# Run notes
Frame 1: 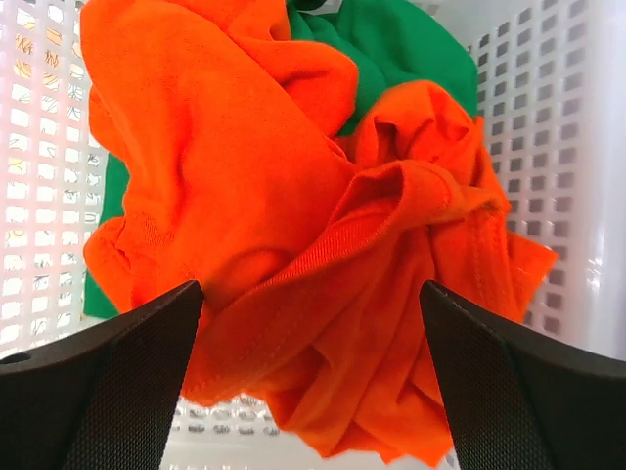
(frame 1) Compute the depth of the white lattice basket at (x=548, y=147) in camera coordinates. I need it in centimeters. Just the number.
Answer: 17.3
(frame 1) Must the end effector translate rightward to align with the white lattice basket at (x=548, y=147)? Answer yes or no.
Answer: Yes
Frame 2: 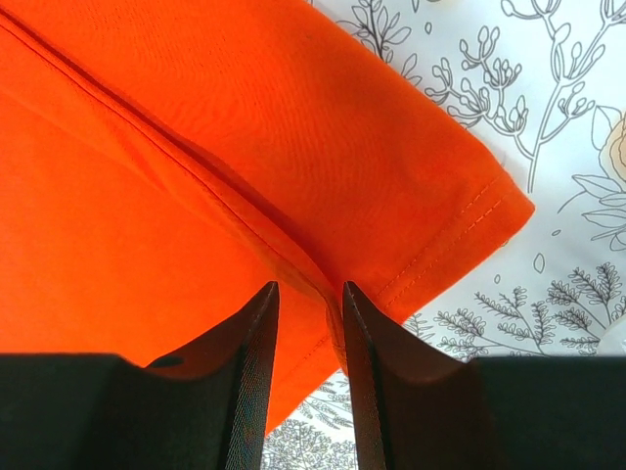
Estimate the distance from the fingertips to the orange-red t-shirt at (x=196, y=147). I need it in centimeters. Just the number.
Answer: 7.2
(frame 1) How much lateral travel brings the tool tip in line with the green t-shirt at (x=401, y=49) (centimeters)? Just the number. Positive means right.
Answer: +4.5
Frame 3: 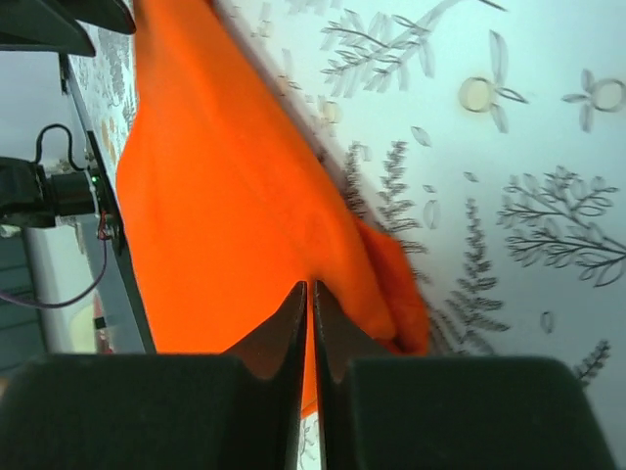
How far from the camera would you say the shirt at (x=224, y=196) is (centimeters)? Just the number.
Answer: 18.8
